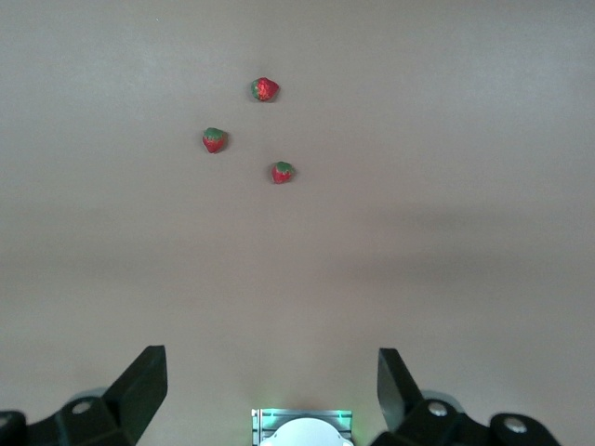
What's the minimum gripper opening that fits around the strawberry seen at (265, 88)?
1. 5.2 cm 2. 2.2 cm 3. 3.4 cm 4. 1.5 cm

3.

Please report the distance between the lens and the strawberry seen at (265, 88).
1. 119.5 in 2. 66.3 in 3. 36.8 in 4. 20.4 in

4.

